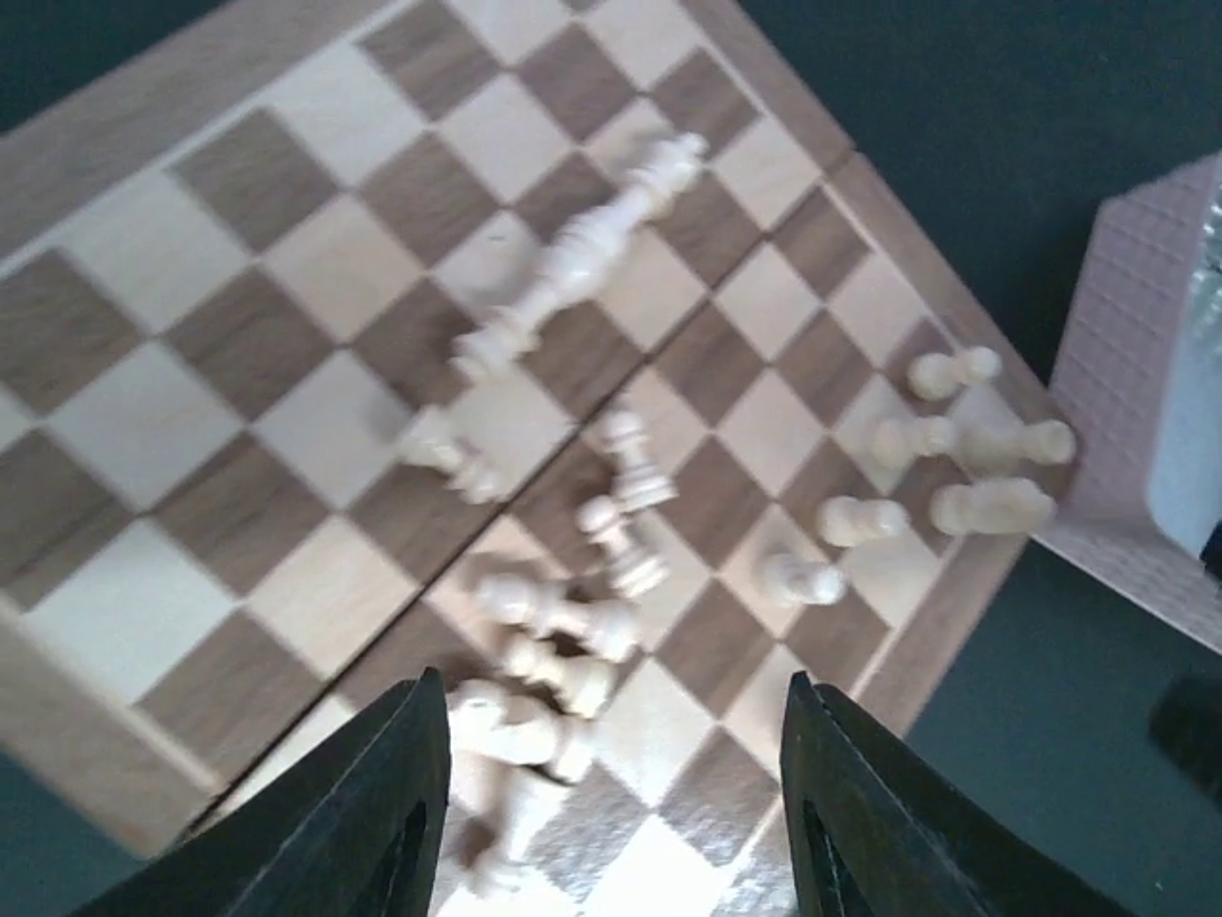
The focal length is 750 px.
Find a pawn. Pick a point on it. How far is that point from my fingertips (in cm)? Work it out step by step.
Where the fingertips would meet: pixel (619, 722), depth: about 9.6 cm
Pawn: pixel (634, 568), depth: about 19.8 cm
Forward = object depth - fingertip depth = 19.8 - 9.6 = 10.2 cm
Right of the fingertips: about 0.5 cm
Down from the fingertips: about -0.5 cm
Straight-line distance = sqrt(forward^2 + right^2 + down^2) = sqrt(10.2^2 + 0.5^2 + (-0.5)^2) = 10.2 cm
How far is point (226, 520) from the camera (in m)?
0.178
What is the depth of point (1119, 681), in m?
0.308
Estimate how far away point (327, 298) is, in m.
0.192
